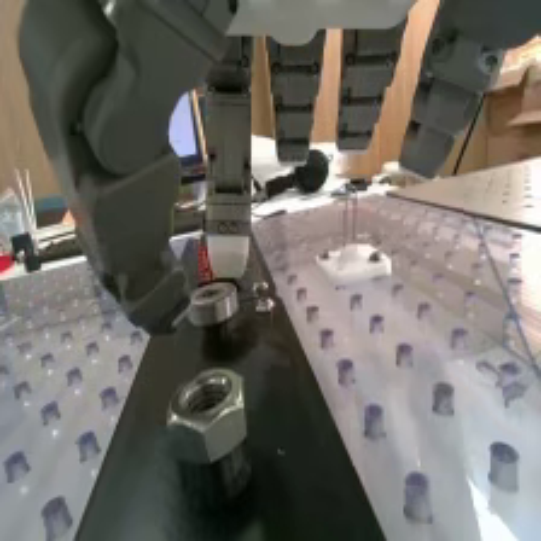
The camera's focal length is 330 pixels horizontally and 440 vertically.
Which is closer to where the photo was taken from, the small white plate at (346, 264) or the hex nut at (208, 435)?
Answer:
the hex nut
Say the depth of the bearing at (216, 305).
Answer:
14.1 centimetres
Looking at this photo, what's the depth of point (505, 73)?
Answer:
257.9 centimetres
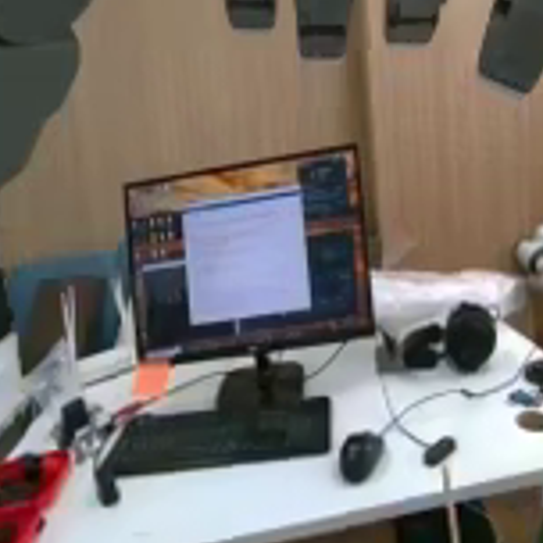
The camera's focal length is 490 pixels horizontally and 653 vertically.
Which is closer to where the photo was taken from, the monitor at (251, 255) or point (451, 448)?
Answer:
point (451, 448)
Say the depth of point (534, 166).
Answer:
253.0 centimetres
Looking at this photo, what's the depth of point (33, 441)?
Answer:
110.4 centimetres
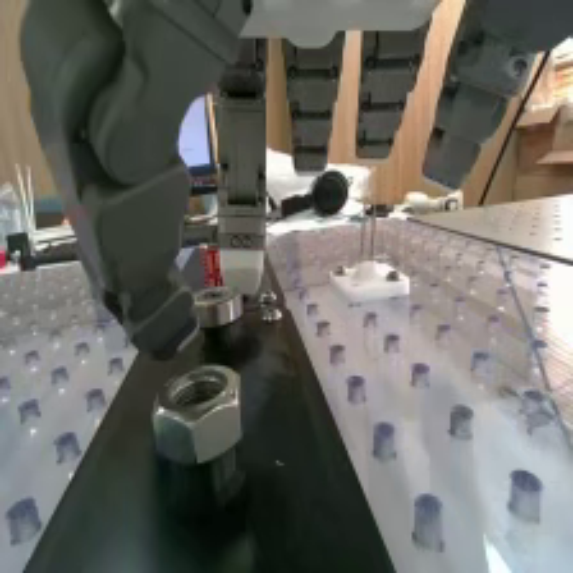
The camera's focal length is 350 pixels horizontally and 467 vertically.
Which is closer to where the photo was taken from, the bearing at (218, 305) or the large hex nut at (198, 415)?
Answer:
the large hex nut
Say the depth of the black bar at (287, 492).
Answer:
7.8 centimetres
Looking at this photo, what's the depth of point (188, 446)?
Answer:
7.1 centimetres
